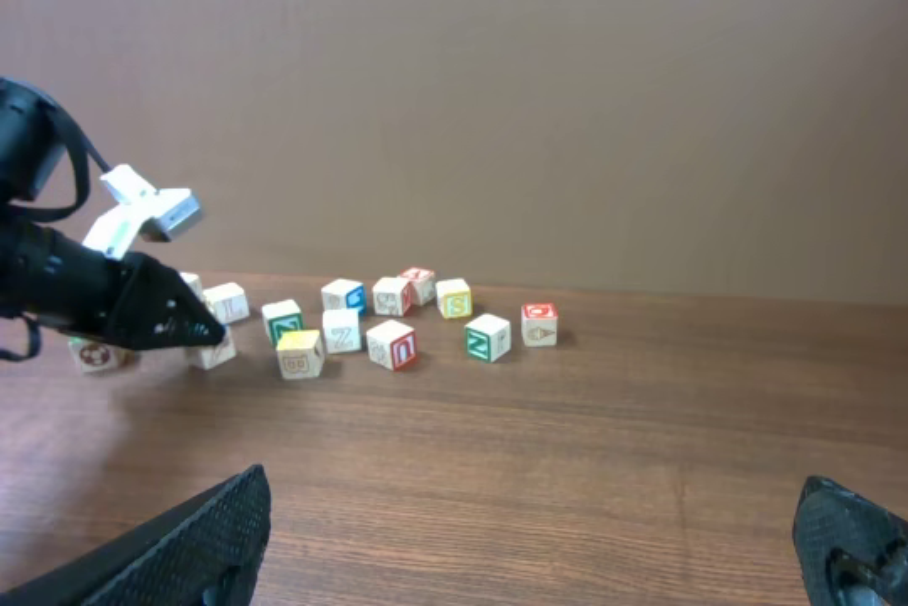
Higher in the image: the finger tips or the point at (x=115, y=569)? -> The finger tips.
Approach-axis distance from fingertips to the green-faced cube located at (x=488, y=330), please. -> Approximately 14.0 inches.
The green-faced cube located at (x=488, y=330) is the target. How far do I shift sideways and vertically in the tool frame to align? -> 1.6 inches to the left, 6.0 inches down.
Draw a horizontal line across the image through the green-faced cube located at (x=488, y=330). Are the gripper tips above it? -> No.
